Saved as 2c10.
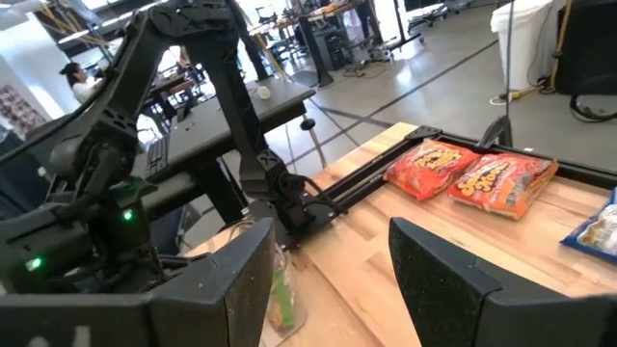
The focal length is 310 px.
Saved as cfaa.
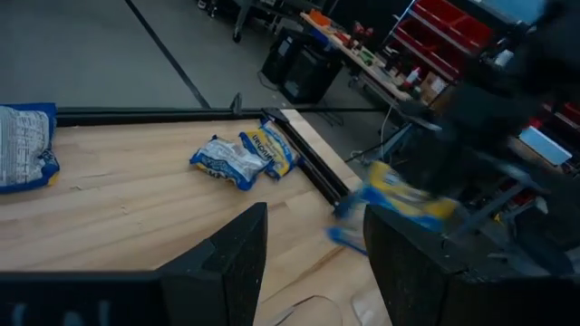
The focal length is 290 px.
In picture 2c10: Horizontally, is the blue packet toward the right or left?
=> right
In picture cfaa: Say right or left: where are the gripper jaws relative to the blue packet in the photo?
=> right
